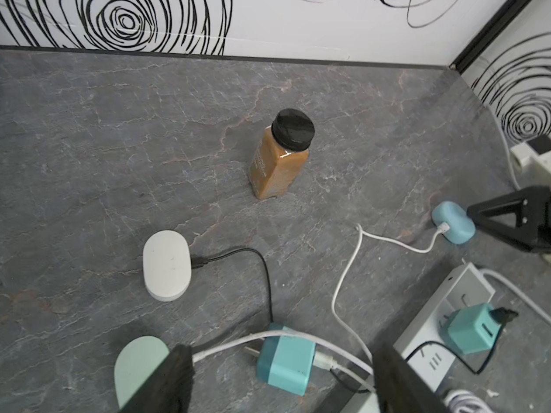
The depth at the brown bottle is 30 centimeters.
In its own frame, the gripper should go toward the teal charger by 1 centimeter right and 15 centimeters down.
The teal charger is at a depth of 25 centimeters.
